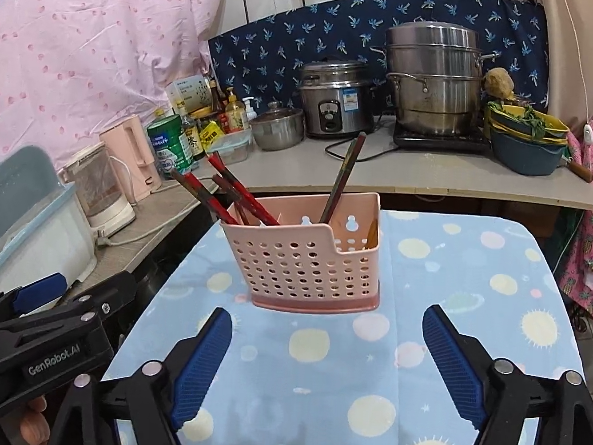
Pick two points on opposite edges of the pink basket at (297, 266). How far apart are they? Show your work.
Real size ~ 15.9 cm
Opposite edges: (300, 195), (304, 312)
Apparent size = sqrt((304 - 300)**2 + (312 - 195)**2) = 117 px
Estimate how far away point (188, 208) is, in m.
0.57
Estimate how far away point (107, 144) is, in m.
0.54
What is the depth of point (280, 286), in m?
0.36
